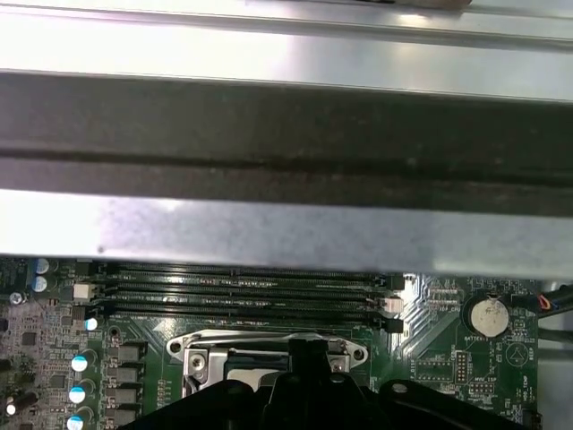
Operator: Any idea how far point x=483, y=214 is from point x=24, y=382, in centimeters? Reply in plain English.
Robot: The estimated distance from point x=24, y=382 to point x=483, y=214 is 22.2 cm.
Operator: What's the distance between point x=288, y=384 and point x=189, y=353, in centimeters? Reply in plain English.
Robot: The Euclidean distance from point x=288, y=384 to point x=189, y=353 measures 8.8 cm.
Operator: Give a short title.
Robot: Gripper above a computer motherboard
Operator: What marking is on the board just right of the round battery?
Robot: A triangle inside a circle
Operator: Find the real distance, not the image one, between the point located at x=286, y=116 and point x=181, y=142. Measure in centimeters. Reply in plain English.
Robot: Measured in 3D, the distance from the point located at x=286, y=116 to point x=181, y=142 is 1.1 cm.
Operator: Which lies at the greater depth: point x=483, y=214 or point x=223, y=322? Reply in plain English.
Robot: Of point x=483, y=214 and point x=223, y=322, the camera is farther from point x=223, y=322.
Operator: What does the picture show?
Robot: A green circuit board with memory slots, a processor socket and a coin battery is seen beneath wide metal bars, with a black gripper at the bottom edge.
